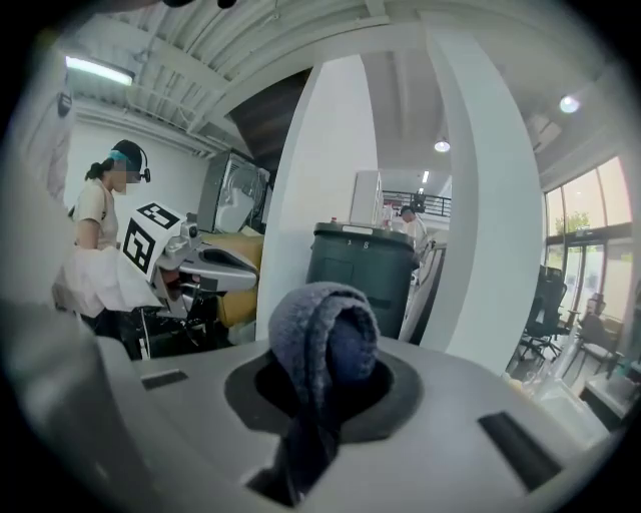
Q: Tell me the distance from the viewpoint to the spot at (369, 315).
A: around 7.6 cm
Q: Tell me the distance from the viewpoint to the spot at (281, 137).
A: around 163.2 cm
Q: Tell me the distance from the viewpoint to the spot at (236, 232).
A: around 129.8 cm
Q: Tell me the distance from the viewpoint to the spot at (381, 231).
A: around 58.9 cm
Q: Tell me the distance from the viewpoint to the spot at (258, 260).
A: around 84.9 cm
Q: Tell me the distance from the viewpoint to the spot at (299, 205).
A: around 89.8 cm
